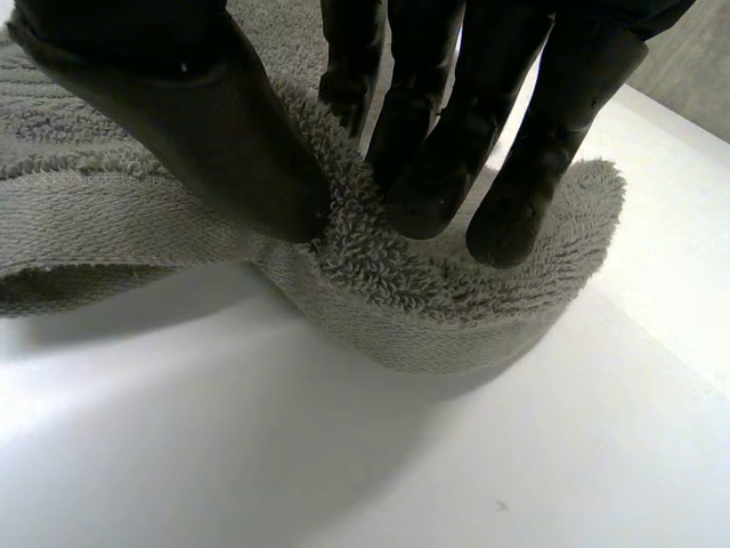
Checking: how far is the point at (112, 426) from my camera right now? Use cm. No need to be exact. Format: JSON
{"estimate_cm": 13}
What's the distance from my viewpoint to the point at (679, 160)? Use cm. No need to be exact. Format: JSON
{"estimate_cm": 41}
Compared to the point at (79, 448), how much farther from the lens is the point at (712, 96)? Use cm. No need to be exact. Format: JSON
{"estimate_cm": 45}
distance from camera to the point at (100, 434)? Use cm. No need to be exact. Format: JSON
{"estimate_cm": 13}
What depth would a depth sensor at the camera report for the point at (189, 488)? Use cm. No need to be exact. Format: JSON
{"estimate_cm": 13}
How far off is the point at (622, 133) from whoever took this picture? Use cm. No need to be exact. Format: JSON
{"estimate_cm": 43}
